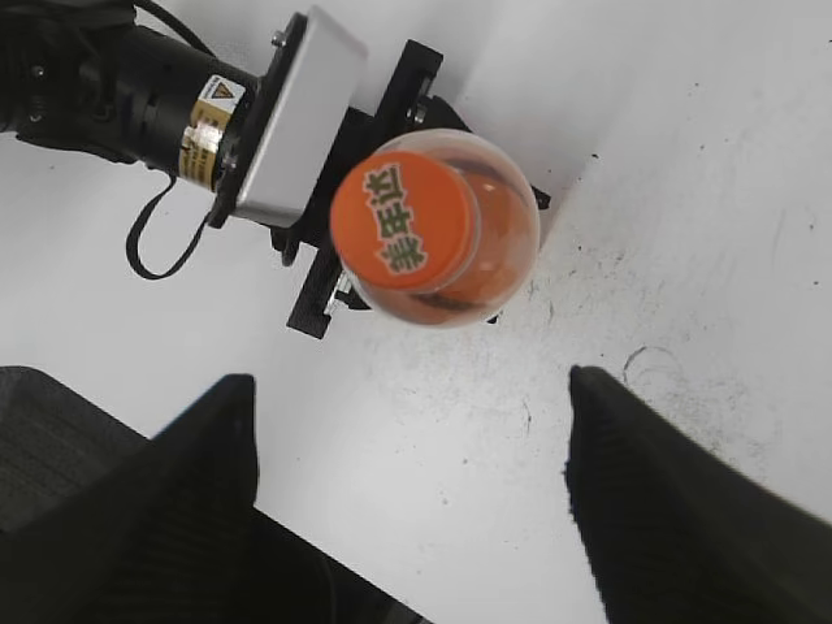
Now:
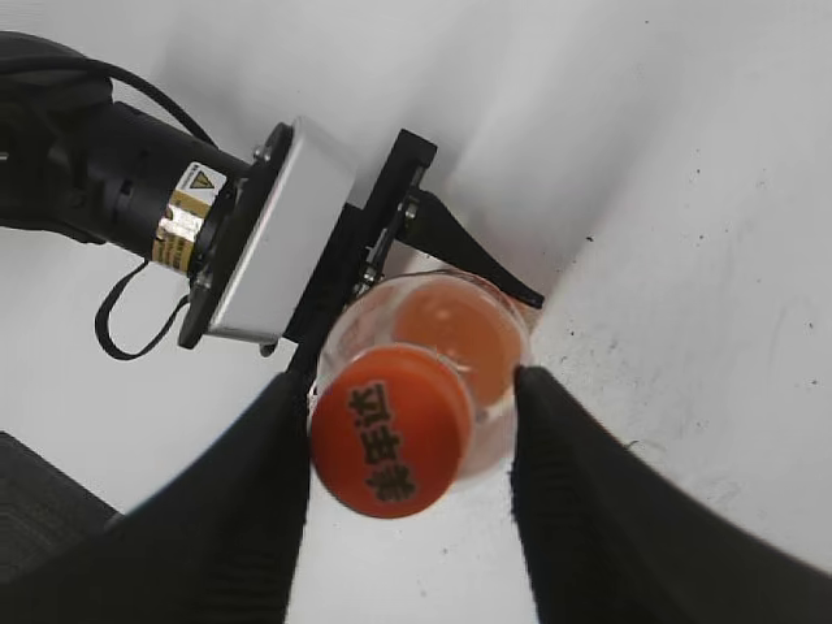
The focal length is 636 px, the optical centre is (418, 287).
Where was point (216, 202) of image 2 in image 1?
[236, 111]
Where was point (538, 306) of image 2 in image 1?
[545, 206]
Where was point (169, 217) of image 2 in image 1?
[193, 126]
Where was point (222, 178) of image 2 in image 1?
[241, 89]
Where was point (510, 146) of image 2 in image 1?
[513, 69]
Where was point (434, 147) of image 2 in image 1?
[440, 56]
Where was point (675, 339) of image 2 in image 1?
[679, 248]
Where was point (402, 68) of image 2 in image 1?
out of view
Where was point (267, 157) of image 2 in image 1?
[284, 43]
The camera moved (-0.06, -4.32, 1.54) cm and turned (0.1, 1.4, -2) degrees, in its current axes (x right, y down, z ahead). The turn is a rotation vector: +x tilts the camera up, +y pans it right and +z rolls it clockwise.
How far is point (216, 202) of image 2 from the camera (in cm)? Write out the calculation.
Same point in image 1: (236, 111)
Lens distortion: small
With the camera's turn undone = (236, 111) rotated by (-0.1, -1.4, 2) degrees = (225, 104)
Parallax in y = 104 - 202 = -98 px
Pixels from centre = 104 - 287 = -183 px
Depth = (focal length * move down - pixels from centre * move ahead) / parallax = (636 * (-4.32) - (-183) * 1.54) / (-98) = (-2747.52 - (-281.82)) / (-98) = -2465.7 / (-98) = 25.2 cm
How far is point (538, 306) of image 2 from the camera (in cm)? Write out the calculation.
Same point in image 1: (545, 206)
Lens distortion: small
With the camera's turn undone = (545, 206) rotated by (-0.1, -1.4, 2) degrees = (532, 212)
Parallax in y = 212 - 306 = -94 px
Pixels from centre = 212 - 287 = -75 px
Depth = (focal length * move down - pixels from centre * move ahead) / parallax = (636 * (-4.32) - (-75) * 1.54) / (-94) = (-2747.52 - (-115.5)) / (-94) = -2632.02 / (-94) = 28.0 cm
